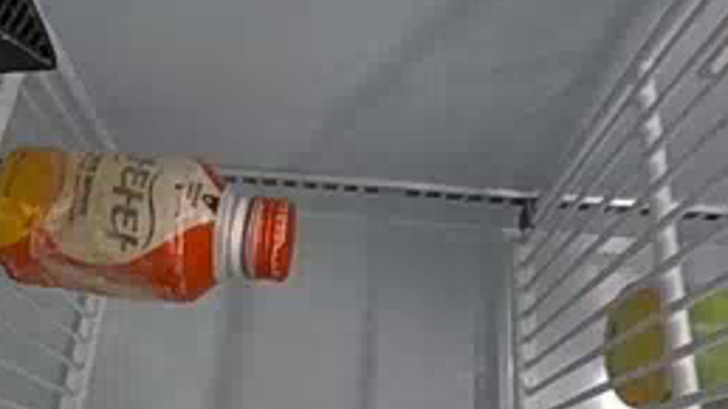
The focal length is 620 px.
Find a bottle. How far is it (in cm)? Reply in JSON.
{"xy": [119, 227], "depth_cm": 24.9}
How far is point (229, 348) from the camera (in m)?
0.42
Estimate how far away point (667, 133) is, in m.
0.24
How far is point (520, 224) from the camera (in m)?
0.41
